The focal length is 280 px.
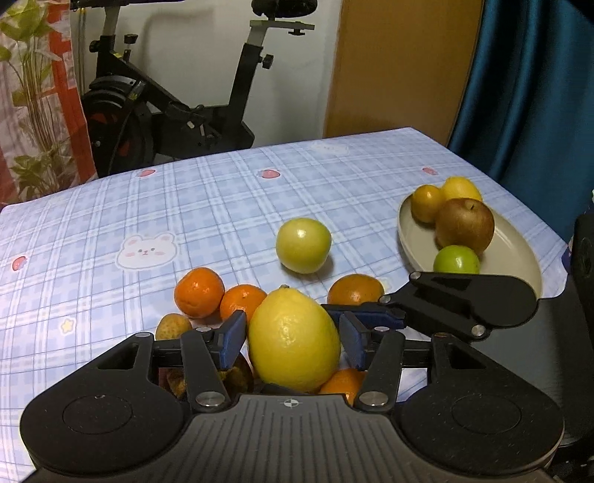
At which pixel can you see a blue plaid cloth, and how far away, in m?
[186, 207], 0.283 m

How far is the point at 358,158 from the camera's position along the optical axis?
1.295ft

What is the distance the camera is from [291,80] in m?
0.99

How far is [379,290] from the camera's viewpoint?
0.17 m

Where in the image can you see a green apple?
(303,245)

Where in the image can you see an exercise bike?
(167, 100)

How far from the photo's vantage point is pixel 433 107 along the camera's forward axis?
0.52 metres

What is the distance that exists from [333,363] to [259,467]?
101 mm

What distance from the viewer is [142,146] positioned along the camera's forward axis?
2.954 ft

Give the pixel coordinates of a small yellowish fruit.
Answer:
[173,327]

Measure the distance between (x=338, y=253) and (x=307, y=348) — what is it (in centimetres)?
13.6

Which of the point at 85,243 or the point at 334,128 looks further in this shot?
the point at 334,128

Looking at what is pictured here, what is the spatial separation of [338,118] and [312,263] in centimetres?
47.1

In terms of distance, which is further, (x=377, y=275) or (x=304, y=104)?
(x=304, y=104)

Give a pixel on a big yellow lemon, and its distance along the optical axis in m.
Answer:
(293, 340), 0.126 m

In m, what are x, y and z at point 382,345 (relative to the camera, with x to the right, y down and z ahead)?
(0.031, 0.033, 0.091)

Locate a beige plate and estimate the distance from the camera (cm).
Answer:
[516, 252], 25.6 cm

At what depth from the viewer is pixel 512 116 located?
0.40 m

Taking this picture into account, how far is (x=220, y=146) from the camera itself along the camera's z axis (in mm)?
927

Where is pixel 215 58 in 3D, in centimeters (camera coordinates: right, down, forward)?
(-31.6, -77.4, 90.4)

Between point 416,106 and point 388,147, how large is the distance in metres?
0.19

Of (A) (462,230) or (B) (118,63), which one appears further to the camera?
(B) (118,63)

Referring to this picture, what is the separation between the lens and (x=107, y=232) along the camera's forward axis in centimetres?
24.8
